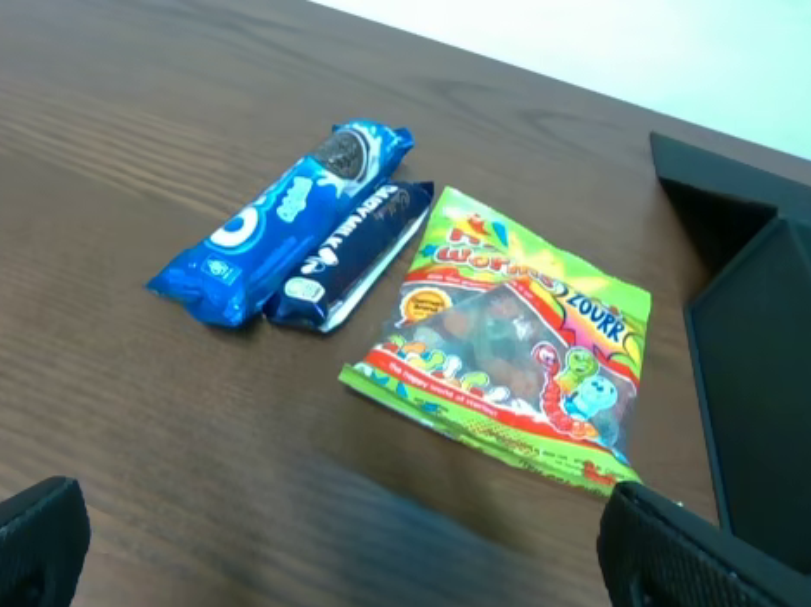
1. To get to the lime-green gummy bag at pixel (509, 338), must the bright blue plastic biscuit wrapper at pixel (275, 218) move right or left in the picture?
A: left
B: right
B
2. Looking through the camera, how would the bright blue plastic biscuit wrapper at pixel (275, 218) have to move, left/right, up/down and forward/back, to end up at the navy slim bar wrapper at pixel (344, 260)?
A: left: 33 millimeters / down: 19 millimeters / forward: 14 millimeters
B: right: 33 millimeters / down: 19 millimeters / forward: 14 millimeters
B
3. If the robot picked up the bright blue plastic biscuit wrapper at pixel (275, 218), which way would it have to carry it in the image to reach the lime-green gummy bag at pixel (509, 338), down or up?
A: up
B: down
B
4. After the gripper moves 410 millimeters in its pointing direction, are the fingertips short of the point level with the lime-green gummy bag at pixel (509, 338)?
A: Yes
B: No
B
